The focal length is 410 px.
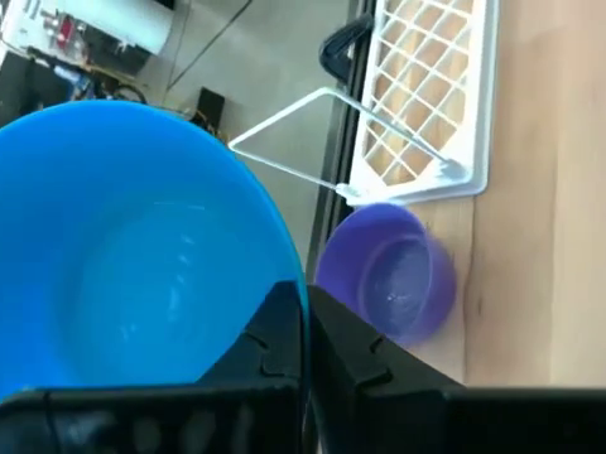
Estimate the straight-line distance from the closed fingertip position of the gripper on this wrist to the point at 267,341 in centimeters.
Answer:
3.8

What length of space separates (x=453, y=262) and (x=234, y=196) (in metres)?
0.237

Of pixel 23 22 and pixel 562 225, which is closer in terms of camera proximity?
pixel 562 225

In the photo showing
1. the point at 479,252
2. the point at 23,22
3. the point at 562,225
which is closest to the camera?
the point at 562,225

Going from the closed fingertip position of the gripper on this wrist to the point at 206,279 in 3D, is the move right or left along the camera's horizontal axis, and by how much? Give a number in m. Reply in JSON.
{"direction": "left", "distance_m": 0.035}

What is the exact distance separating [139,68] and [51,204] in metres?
5.621

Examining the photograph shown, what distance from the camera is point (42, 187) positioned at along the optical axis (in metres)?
0.120

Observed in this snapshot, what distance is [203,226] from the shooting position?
0.137 metres

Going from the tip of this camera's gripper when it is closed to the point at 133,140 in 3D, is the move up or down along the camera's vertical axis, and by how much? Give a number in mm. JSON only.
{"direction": "up", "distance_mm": 45}

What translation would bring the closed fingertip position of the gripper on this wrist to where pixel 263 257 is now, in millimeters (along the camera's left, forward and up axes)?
(14, 19, 10)

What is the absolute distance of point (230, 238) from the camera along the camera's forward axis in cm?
13.4

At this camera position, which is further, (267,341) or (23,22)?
(23,22)

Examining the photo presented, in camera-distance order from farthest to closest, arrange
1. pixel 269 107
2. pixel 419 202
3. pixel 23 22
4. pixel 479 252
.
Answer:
pixel 23 22, pixel 269 107, pixel 419 202, pixel 479 252

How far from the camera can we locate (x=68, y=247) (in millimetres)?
138

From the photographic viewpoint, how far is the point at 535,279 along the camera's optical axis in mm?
267

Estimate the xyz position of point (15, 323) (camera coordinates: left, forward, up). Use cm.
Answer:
(9.9, 13.2, -3.3)

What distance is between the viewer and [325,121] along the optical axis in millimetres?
2057

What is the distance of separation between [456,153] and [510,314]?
125 mm

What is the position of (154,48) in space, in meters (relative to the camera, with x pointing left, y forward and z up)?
(1.816, 4.855, 2.183)

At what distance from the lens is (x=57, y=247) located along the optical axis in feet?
0.447

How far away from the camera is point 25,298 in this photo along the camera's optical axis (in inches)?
5.30

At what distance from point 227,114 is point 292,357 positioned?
3.225 m

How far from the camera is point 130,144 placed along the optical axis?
0.115 m

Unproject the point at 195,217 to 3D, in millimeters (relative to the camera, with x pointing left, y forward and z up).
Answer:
(37, 137, 3)

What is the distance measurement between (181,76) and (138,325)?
462.2 centimetres

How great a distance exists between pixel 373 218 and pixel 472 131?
0.099 meters
